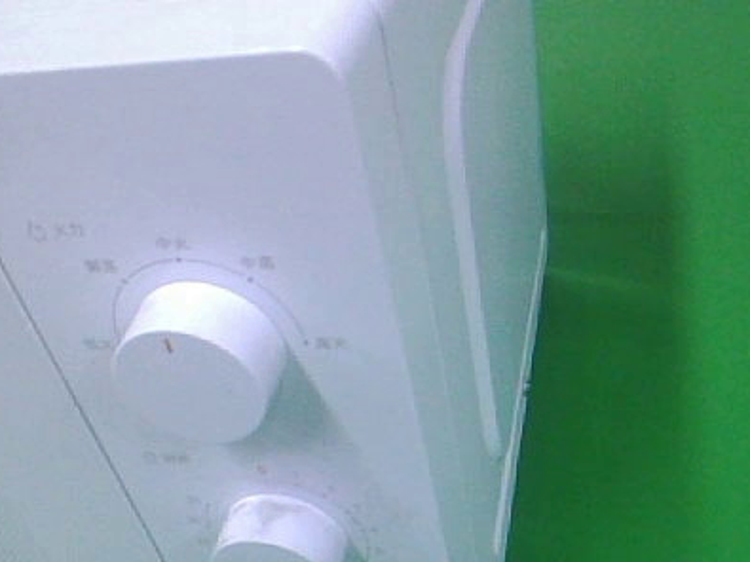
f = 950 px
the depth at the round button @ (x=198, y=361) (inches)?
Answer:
~8 in
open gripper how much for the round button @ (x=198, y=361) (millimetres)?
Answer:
~34 mm
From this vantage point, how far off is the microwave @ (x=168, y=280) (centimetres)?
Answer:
~21 cm
